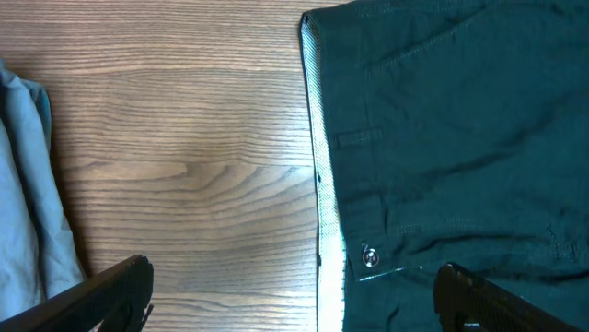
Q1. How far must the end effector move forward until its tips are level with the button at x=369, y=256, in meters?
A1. 0.146m.

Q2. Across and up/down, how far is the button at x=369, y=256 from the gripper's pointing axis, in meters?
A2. 0.070m to the right, 0.128m down.

